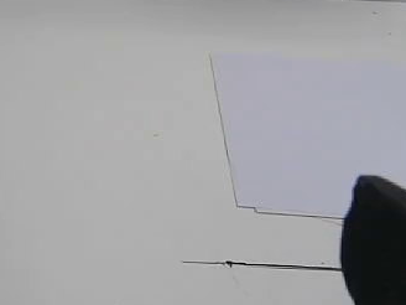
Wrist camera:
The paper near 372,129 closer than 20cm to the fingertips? no
